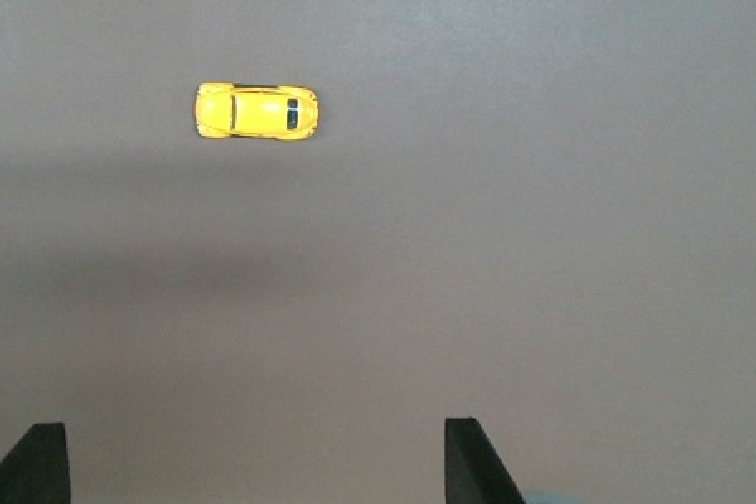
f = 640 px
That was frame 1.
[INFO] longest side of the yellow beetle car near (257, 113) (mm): 105
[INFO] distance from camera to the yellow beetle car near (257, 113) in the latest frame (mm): 532
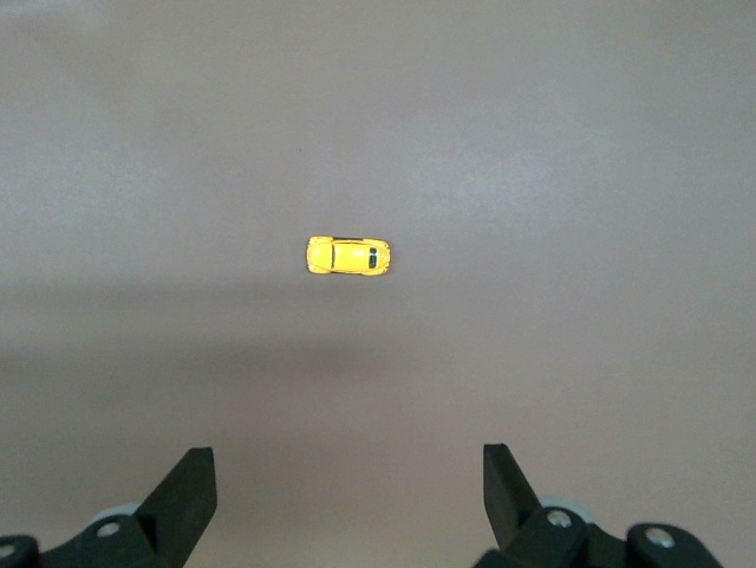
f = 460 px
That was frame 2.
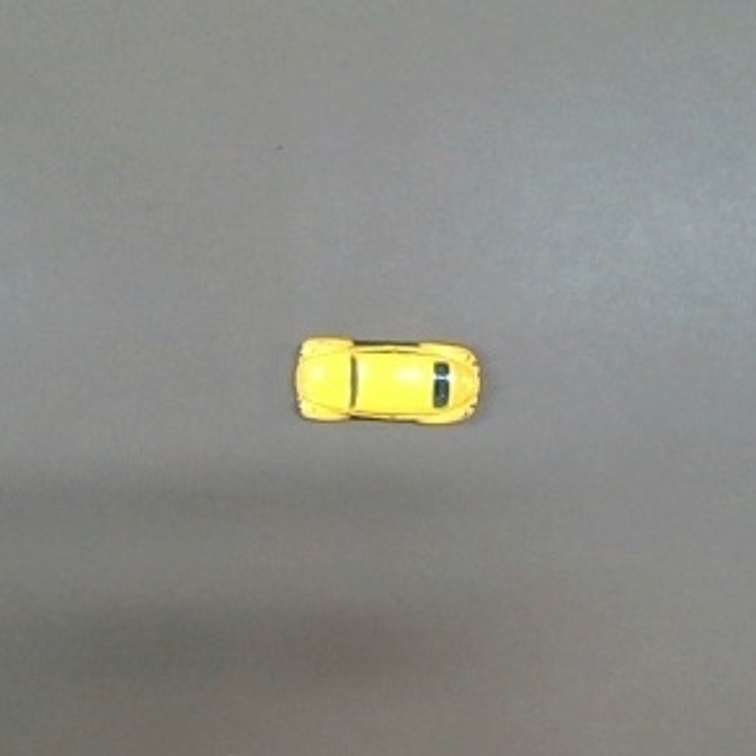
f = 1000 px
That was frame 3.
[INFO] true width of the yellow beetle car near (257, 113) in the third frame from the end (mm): 43
